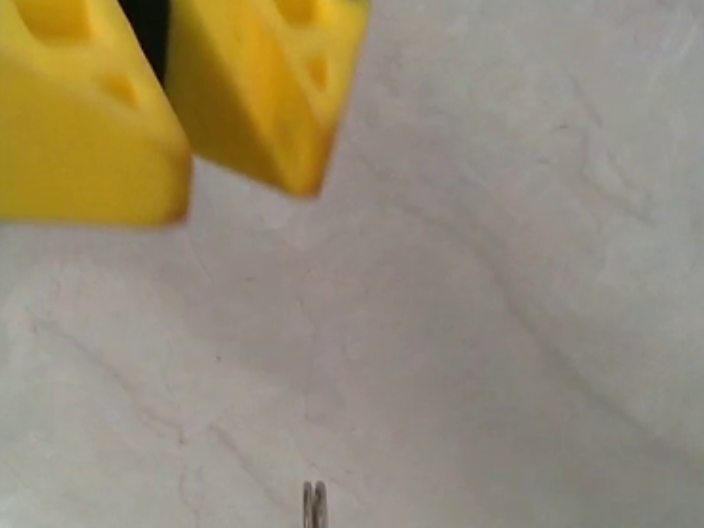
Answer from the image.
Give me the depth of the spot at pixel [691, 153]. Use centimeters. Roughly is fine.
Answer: 55 centimeters.
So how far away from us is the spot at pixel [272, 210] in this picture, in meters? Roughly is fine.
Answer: 0.49 meters.
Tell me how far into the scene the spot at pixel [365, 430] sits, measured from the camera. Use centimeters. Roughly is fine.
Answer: 39 centimeters.
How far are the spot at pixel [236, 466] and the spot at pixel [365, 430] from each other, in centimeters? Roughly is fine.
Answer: 7 centimeters.
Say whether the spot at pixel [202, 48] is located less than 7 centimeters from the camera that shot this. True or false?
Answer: False.
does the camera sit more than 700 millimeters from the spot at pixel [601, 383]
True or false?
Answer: False.
